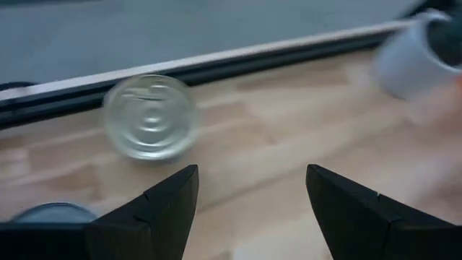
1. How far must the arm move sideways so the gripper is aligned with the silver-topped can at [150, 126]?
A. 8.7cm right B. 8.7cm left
B
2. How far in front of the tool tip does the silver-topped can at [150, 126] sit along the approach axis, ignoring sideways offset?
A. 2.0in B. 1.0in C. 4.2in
C
